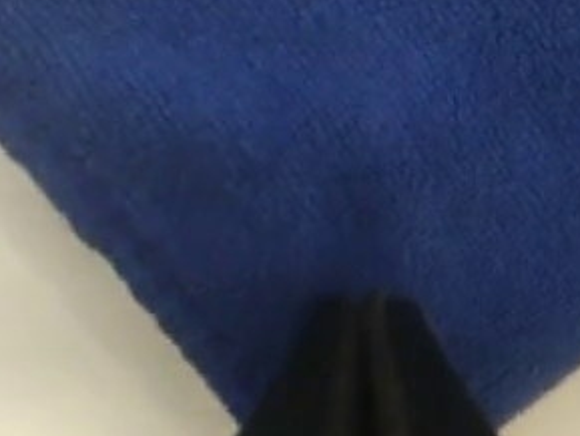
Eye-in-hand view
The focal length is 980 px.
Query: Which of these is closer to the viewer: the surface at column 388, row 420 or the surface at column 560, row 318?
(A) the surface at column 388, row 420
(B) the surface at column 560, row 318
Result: A
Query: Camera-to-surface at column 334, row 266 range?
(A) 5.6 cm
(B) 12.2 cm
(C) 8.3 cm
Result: B
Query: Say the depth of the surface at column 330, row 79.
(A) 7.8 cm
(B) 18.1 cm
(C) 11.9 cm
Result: C
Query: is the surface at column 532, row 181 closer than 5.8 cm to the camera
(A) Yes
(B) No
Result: B
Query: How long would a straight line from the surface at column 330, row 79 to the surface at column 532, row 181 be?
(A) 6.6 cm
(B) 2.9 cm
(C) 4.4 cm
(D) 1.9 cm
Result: B
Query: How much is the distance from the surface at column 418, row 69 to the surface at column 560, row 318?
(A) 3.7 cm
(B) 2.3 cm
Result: A
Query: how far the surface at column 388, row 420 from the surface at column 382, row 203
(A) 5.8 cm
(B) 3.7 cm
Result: B
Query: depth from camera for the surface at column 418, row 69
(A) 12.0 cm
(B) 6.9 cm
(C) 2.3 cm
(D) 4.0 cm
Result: A
